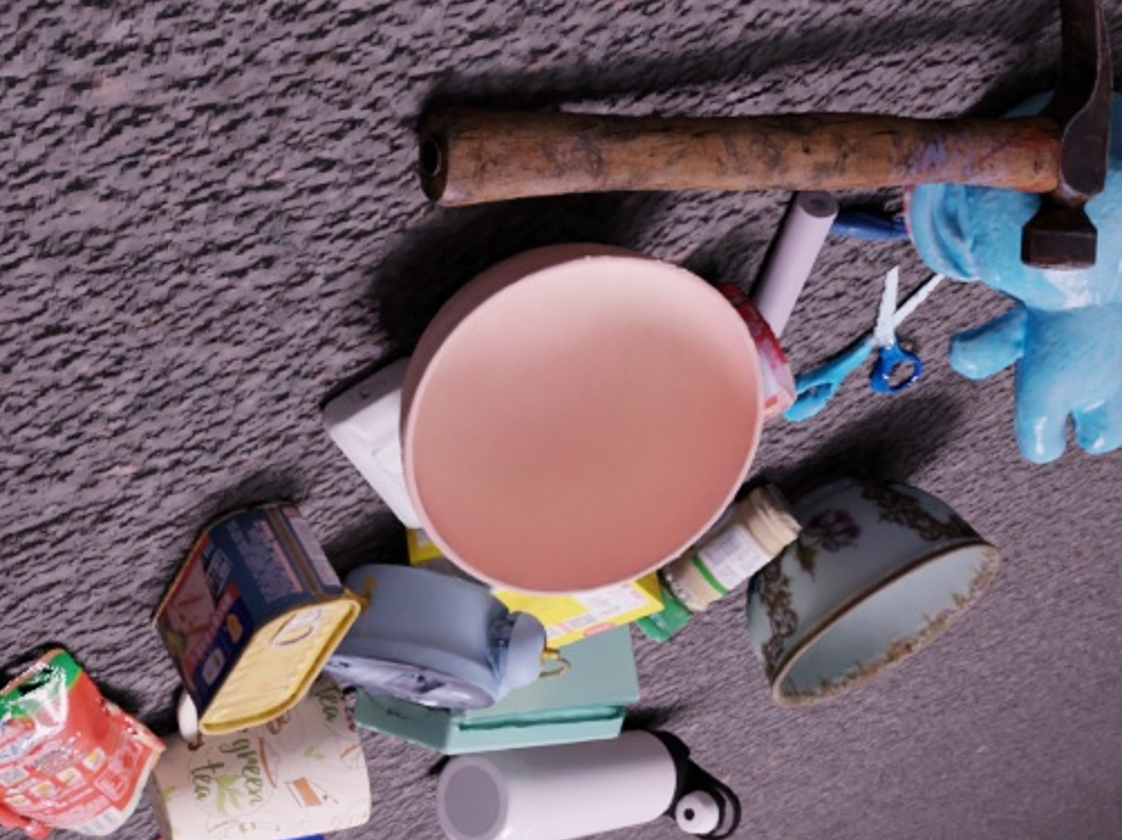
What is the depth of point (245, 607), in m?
0.882
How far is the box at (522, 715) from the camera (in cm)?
113.1
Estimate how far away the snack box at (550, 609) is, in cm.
102.9
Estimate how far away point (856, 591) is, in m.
1.190
